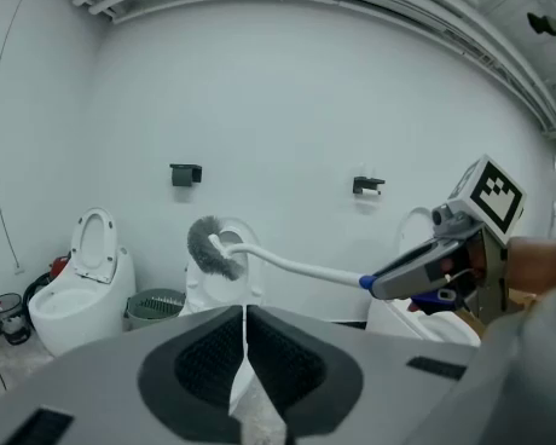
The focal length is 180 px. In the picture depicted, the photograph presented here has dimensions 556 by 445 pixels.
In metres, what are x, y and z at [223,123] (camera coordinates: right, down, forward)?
(-0.329, -0.629, 1.028)

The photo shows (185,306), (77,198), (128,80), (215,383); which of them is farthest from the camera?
(77,198)

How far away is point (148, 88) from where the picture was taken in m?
0.92

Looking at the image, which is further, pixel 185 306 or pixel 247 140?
pixel 247 140

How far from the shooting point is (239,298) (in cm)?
75.9

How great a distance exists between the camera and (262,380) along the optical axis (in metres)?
0.09

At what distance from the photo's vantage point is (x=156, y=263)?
1.12 m

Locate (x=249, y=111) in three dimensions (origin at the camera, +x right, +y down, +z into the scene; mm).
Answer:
(-158, -699, 1031)

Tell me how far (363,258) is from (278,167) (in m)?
0.83

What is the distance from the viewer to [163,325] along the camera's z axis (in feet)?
0.23

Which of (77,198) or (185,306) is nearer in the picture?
(185,306)

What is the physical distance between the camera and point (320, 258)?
3.973 feet

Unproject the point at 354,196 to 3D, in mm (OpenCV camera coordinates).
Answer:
(499, -164, 1168)

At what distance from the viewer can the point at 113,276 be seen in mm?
713

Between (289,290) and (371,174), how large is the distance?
944 millimetres

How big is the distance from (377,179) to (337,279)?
107.5 cm

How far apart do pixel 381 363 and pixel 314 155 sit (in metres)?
1.17

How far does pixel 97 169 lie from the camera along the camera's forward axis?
96.6 centimetres

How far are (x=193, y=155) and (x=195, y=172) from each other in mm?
129

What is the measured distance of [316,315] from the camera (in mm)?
1280

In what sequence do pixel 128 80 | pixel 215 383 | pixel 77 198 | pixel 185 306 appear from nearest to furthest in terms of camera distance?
pixel 215 383
pixel 185 306
pixel 128 80
pixel 77 198

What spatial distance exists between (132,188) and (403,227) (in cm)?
176.3
